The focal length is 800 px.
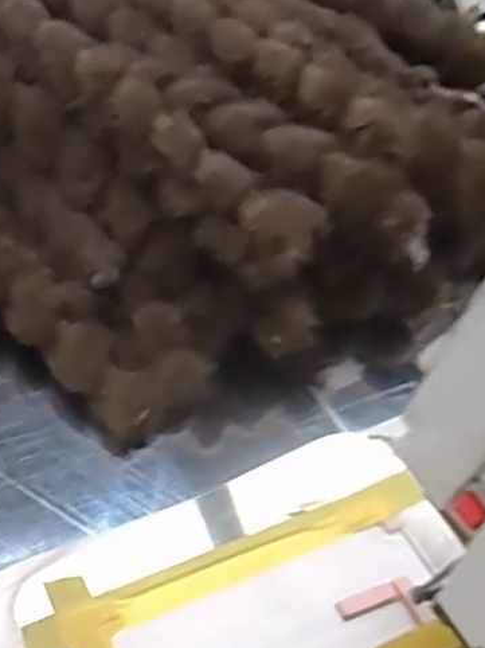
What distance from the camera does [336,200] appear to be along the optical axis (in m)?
0.540

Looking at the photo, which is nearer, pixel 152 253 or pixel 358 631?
pixel 358 631

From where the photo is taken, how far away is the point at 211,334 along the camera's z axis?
541 millimetres

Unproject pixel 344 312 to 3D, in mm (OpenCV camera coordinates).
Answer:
(71, -6, 596)

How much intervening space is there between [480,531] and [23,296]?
303 millimetres

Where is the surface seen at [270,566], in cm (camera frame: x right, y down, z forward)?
(1.7, 14.4, 46.7)

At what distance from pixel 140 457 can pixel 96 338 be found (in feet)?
0.268

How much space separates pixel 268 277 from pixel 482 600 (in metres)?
0.230

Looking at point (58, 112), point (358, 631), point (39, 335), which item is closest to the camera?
point (358, 631)

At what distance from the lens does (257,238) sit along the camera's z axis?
1.634 feet

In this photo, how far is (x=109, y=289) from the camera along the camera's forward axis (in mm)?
546

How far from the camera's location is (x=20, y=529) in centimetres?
44.5

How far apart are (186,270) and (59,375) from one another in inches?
4.40

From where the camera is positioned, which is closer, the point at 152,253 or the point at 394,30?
the point at 152,253

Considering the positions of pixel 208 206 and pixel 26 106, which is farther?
pixel 26 106

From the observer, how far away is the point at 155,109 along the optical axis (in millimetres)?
547

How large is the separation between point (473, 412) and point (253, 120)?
293 mm

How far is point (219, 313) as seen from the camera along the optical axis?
0.542 metres

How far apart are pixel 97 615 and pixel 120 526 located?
0.058 meters

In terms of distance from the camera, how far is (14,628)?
40.3 centimetres

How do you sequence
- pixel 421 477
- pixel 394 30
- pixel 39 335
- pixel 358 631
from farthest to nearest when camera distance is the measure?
pixel 394 30 > pixel 39 335 > pixel 358 631 > pixel 421 477

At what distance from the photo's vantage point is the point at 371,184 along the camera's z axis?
53.4 cm

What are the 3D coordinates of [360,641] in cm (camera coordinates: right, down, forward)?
(6.6, 18.0, 44.8)
